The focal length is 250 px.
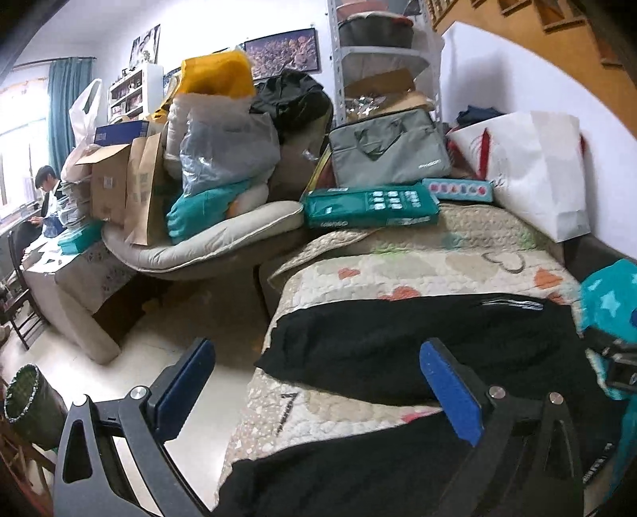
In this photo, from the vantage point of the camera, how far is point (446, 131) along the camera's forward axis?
24.87 inches

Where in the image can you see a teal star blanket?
(609, 298)

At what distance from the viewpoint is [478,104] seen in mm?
1041

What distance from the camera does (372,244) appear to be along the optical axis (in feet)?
1.89

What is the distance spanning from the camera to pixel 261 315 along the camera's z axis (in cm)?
96.1

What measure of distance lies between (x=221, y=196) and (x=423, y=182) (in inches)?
21.98

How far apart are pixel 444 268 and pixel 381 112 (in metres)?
0.66

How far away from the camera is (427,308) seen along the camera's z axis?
13.63 inches

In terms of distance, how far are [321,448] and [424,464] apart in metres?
0.11

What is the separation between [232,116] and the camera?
2.137 feet

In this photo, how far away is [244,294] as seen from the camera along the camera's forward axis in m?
1.10

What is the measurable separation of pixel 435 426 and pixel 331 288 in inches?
11.96

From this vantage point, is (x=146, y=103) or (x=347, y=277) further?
(x=146, y=103)

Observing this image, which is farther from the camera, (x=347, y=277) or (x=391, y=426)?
(x=347, y=277)

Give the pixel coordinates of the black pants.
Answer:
(415,344)

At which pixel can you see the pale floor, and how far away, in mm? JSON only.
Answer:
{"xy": [131, 346], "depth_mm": 798}

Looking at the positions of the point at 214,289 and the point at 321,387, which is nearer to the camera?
the point at 321,387

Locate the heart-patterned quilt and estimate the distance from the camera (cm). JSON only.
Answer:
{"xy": [418, 262], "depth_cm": 49.7}

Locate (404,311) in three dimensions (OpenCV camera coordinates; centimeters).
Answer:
(13.2, 6.7, 35.2)

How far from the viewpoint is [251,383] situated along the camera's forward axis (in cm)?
34.8

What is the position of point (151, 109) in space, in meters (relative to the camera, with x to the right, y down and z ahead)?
(-1.772, -1.681, 1.726)
